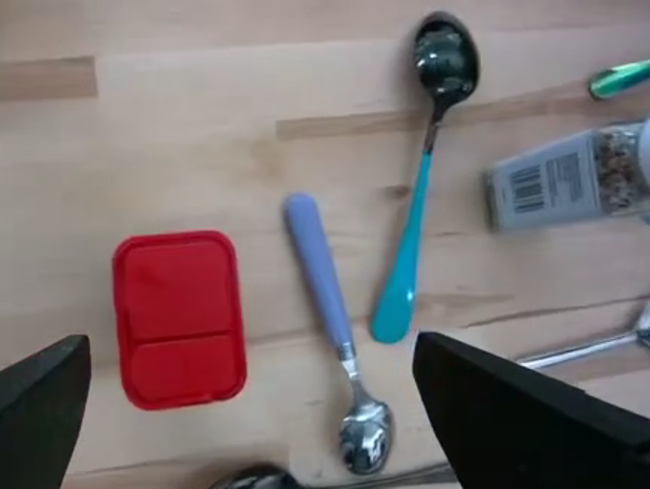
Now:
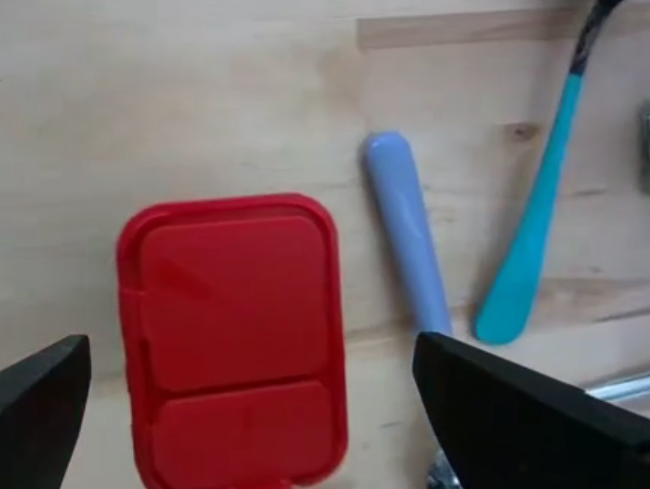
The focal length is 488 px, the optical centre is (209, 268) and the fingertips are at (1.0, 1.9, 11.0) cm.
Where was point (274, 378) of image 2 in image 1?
[200, 333]
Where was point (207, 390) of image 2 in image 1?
[162, 339]
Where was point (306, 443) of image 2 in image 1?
[219, 372]
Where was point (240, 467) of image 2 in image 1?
[182, 385]
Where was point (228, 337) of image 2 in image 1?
[173, 309]
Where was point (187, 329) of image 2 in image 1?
[150, 304]
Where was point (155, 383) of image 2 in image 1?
[132, 334]
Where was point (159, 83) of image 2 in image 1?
[146, 164]
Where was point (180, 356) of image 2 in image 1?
[147, 319]
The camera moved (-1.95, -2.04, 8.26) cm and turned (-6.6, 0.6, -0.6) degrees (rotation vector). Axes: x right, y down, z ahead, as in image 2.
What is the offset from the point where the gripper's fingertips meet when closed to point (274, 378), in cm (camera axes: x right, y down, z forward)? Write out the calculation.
Same point in image 1: (200, 333)
Lens distortion: small
Without the rotation = (200, 333) rotated by (6.6, -0.6, 0.6) degrees = (195, 276)
Parallax in y = 276 - 378 = -102 px
Pixels from centre = 276 - 268 = 8 px
Depth = (focal length * move down - pixels from centre * move ahead) / parallax = (488 * (-2.04) - 8 * 8.26) / (-102) = (-995.52 - 66.08) / (-102) = -1061.6 / (-102) = 10.4 cm
Right of the camera = (x - centre x) * depth / focal length = (274 - 209) * 10.4 / 488 = 1.4 cm
Down from the camera = (y - centre y) * depth / focal length = (378 - 268) * 10.4 / 488 = 2.3 cm
Offset = (right, down, depth) - fingertips = (1.4, 2.3, 10.4) - (1.0, 1.9, 11.0) = (0.4, 0.4, -0.6) cm
Would the fingertips close on that exact spot? yes
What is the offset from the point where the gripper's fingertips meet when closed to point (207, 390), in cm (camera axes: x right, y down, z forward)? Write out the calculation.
Same point in image 1: (162, 339)
Lens distortion: small
Without the rotation = (162, 339) rotated by (6.6, -0.6, 0.6) degrees = (157, 282)
Parallax in y = 282 - 390 = -108 px
Pixels from centre = 282 - 268 = 14 px
Depth = (focal length * move down - pixels from centre * move ahead) / parallax = (488 * (-2.04) - 14 * 8.26) / (-108) = (-995.52 - 115.64) / (-108) = -1111.16 / (-108) = 10.3 cm
Right of the camera = (x - centre x) * depth / focal length = (207 - 209) * 10.3 / 488 = 0.0 cm
Down from the camera = (y - centre y) * depth / focal length = (390 - 268) * 10.3 / 488 = 2.6 cm
Offset = (right, down, depth) - fingertips = (0.0, 2.6, 10.3) - (1.0, 1.9, 11.0) = (-1.0, 0.7, -0.7) cm
Would the fingertips close on that exact spot? yes
